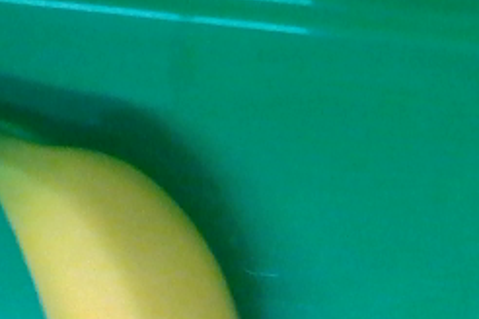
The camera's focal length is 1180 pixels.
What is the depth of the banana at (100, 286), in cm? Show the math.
True span ~ 3.5 cm
Edges: (46, 312), (201, 240)
Apparent span = sqrt((201 - 46)**2 + (312 - 240)**2) = 171 px
Depth = focal length * true span / apparent span = 1180 * 3.5 / 171 = 24.2 cm
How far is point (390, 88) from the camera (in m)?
0.27
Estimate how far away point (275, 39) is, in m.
0.27
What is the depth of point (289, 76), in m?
0.27
